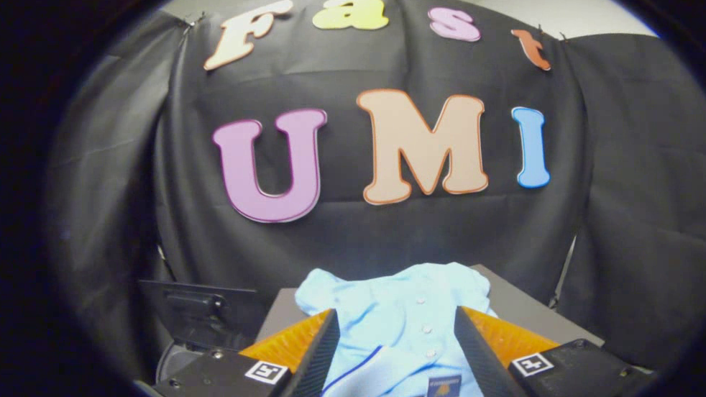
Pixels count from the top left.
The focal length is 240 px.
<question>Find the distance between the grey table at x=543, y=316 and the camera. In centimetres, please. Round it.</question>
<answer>Estimated at 18 cm.</answer>
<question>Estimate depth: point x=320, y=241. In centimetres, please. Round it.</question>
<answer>59 cm from the camera.</answer>
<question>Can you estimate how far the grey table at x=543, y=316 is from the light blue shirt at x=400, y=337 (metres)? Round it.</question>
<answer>Straight line: 0.19 m.</answer>
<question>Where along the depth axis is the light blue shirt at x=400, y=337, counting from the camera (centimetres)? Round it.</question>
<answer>I'd say 19 cm.</answer>
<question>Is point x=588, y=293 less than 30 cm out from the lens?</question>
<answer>no</answer>
